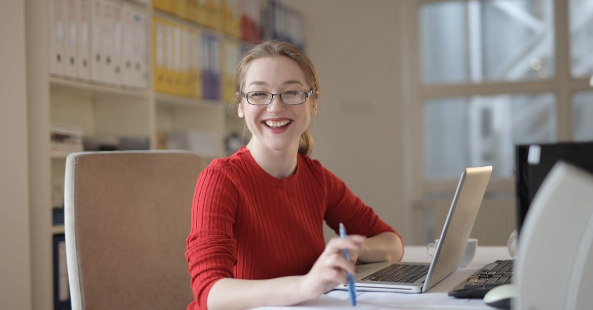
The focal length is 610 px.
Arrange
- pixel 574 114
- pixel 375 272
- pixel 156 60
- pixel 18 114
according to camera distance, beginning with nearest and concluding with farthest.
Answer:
1. pixel 375 272
2. pixel 18 114
3. pixel 156 60
4. pixel 574 114

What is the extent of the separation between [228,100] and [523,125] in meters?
2.32

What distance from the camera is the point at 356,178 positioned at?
4.68 m

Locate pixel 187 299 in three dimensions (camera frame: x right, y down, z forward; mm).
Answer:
(-304, 402, 1704)

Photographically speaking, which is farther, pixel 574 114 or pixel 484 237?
pixel 574 114

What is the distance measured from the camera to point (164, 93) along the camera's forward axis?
3.06 meters

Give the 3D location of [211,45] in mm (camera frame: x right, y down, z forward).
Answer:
(-475, -614, 3436)

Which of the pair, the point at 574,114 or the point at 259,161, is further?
the point at 574,114

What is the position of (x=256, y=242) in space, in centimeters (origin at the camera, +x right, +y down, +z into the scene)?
(-9, 20, 140)

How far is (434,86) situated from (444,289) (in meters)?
3.64

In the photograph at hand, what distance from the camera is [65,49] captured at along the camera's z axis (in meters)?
2.40

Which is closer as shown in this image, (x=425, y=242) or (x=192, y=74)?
(x=192, y=74)

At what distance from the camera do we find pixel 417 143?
475 cm

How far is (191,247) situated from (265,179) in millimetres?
297

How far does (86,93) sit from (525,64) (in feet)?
10.7

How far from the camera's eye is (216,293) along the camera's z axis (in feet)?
3.74

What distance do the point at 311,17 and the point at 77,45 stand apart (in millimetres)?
2574

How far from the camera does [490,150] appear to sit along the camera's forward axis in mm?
4680

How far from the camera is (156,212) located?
1649 mm

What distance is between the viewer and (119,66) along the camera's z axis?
2723mm

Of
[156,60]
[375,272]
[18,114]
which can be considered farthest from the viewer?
[156,60]

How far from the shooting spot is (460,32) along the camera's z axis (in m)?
4.70

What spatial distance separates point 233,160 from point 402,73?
3.41m
